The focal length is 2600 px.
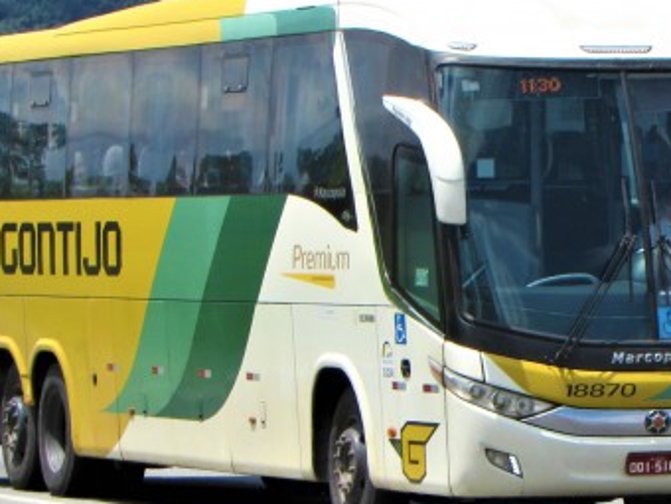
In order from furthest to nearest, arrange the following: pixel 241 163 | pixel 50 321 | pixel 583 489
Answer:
1. pixel 50 321
2. pixel 241 163
3. pixel 583 489

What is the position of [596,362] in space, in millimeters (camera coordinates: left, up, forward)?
(-1466, -620, 14531)

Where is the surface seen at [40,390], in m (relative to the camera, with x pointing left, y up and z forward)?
(2.37, -1.11, 21.03)

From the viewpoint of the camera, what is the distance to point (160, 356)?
18.7 m

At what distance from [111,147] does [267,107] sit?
8.43ft

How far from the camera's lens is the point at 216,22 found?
18.1m

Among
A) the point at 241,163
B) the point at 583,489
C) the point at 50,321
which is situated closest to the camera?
the point at 583,489

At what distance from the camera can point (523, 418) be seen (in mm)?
14502

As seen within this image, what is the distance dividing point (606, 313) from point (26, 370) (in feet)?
24.7

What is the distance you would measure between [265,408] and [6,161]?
5.19 metres

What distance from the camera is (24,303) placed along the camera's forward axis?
69.1ft

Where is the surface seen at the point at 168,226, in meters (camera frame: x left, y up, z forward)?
(1.18, 0.18, 18.41)

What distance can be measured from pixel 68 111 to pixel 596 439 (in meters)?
7.10

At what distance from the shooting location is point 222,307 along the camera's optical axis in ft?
58.1

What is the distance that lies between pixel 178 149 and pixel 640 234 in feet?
15.1

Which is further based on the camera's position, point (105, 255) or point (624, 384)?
point (105, 255)

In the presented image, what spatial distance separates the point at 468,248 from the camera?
1468cm

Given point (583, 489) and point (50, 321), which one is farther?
point (50, 321)

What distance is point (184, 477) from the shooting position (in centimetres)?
2339

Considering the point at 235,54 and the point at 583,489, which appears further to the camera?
the point at 235,54

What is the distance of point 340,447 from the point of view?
1598 centimetres

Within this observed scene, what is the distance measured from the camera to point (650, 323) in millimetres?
14705

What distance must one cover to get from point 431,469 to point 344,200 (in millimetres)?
1927
